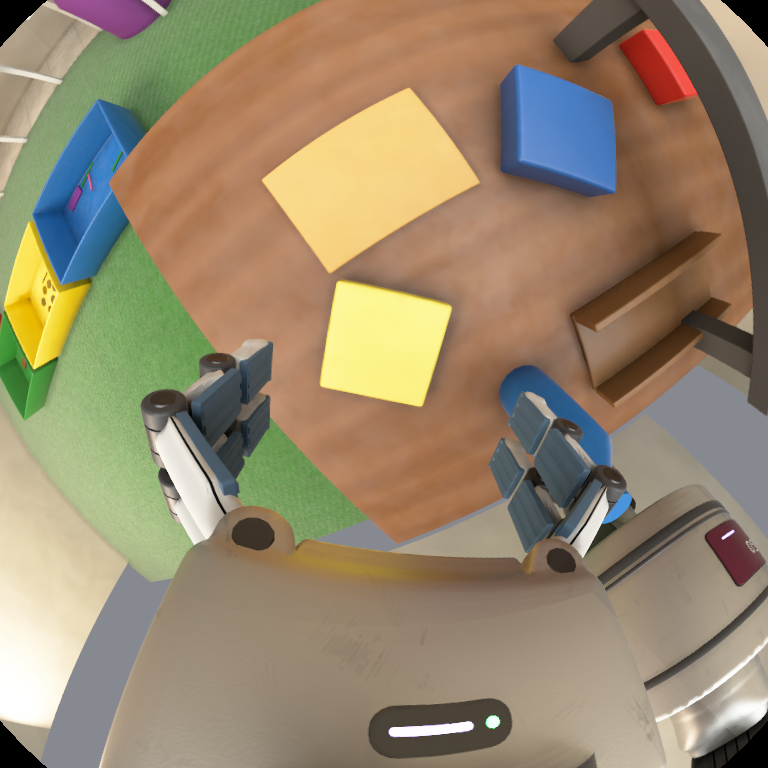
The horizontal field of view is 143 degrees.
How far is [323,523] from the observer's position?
146.4cm

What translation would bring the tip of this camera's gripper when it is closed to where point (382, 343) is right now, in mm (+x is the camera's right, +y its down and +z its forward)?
(-5, -44, 89)

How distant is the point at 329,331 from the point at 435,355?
0.085 metres

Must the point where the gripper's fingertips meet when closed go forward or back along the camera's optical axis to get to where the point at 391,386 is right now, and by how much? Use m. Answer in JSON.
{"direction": "forward", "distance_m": 0.105}

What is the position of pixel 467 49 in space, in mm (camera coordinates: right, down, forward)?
(70, -279, 139)

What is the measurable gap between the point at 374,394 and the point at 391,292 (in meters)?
0.085

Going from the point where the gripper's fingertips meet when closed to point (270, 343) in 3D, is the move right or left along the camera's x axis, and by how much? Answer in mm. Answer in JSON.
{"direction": "left", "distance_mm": 55}

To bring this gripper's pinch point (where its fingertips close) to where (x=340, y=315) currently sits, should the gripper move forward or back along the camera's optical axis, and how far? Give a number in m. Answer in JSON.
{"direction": "forward", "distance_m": 0.080}

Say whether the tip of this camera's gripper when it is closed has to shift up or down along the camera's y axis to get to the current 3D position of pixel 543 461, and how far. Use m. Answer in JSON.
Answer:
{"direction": "down", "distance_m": 0.019}

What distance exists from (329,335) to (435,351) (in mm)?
84

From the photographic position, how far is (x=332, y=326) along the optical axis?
232 mm

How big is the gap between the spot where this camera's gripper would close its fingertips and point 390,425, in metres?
0.141

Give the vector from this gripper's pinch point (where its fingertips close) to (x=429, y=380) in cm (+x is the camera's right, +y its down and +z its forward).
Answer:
(3.4, -1.6, 10.3)

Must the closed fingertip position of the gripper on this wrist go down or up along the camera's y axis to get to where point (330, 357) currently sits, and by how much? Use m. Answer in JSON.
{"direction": "up", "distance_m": 0.034}

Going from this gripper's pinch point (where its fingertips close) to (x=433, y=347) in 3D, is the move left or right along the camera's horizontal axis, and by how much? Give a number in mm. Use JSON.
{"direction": "right", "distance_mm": 35}

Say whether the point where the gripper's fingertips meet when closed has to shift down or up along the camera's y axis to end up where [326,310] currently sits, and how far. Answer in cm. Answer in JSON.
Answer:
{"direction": "up", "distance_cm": 7.2}

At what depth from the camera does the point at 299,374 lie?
0.871ft

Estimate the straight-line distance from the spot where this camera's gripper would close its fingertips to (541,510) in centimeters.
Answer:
8.3

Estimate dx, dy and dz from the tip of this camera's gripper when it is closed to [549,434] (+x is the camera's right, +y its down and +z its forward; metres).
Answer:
(0.063, 0.008, -0.037)

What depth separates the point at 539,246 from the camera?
21.5cm
